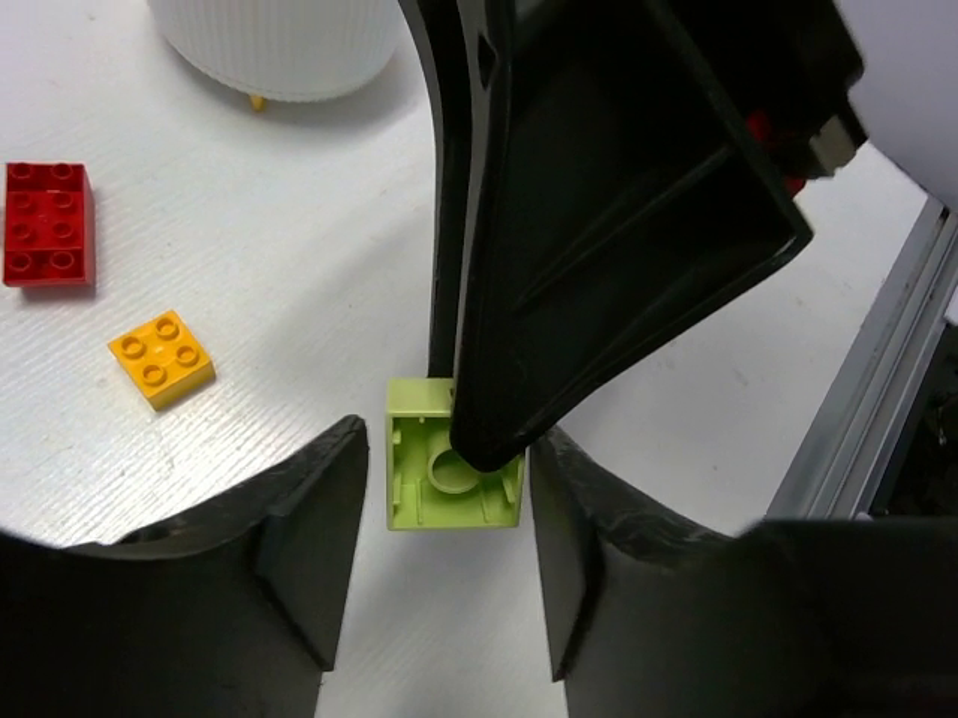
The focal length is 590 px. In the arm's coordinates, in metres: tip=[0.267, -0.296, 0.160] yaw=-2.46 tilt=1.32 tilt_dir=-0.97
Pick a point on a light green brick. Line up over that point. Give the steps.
Light green brick: pixel (434, 489)
Spot straight below the gripper: (446, 430)
Error right in the image ≈ -0.004 m
Error up in the image ≈ -0.016 m
Image right, in the arm's axes = (cos(yaw), sin(yaw)) = (cos(-2.46), sin(-2.46)) = (-0.777, -0.630)
Image up, in the arm's axes = (-sin(yaw), cos(yaw)) = (0.630, -0.777)
Move = error right · image right + error up · image up = -0.004 · (-0.777, -0.630) + (-0.016) · (0.630, -0.777) = (-0.007, 0.015) m
Target = tip + move = (0.267, -0.296) + (-0.007, 0.015) = (0.260, -0.281) m
Distance to move = √((-0.007)² + 0.015²) = 0.017 m
Lined up already (within 0.02 m)? 0.017 < 0.02, so yes
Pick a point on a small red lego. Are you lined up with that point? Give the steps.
Small red lego: pixel (48, 228)
Spot straight below the gripper: (446, 430)
Error right in the image ≈ -0.155 m
Error up in the image ≈ 0.120 m
Image right, in the arm's axes = (cos(yaw), sin(yaw)) = (cos(-2.46), sin(-2.46)) = (-0.777, -0.630)
Image up, in the arm's axes = (-sin(yaw), cos(yaw)) = (0.630, -0.777)
Move = error right · image right + error up · image up = -0.155 · (-0.777, -0.630) + 0.120 · (0.630, -0.777) = (0.196, 0.004) m
Target = tip + move = (0.267, -0.296) + (0.196, 0.004) = (0.463, -0.292) m
Distance to move = √(0.196² + 0.004²) = 0.196 m
Lined up (within 0.02 m)? 0.196 ≥ 0.02, so no
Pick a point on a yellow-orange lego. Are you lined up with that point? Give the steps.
Yellow-orange lego: pixel (168, 365)
Spot straight below the gripper: (446, 430)
Error right in the image ≈ -0.093 m
Error up in the image ≈ 0.060 m
Image right, in the arm's axes = (cos(yaw), sin(yaw)) = (cos(-2.46), sin(-2.46)) = (-0.777, -0.630)
Image up, in the arm's axes = (-sin(yaw), cos(yaw)) = (0.630, -0.777)
Move = error right · image right + error up · image up = -0.093 · (-0.777, -0.630) + 0.060 · (0.630, -0.777) = (0.110, 0.012) m
Target = tip + move = (0.267, -0.296) + (0.110, 0.012) = (0.377, -0.284) m
Distance to move = √(0.110² + 0.012²) = 0.111 m
Lined up (within 0.02 m)? 0.111 ≥ 0.02, so no
